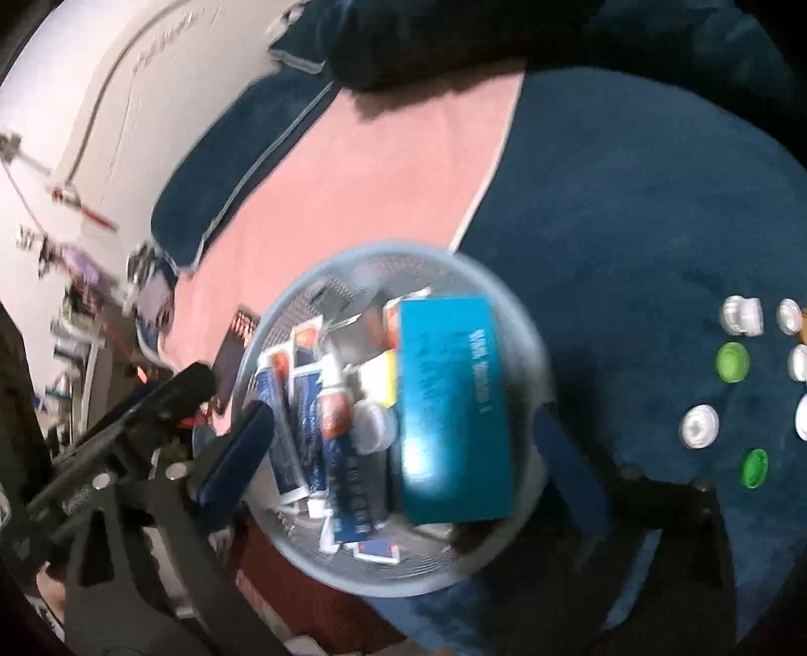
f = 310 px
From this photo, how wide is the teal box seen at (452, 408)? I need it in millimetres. 57
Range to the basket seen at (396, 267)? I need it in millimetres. 238
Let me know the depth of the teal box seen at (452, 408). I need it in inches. 6.1
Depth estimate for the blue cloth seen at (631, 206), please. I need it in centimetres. 21.6
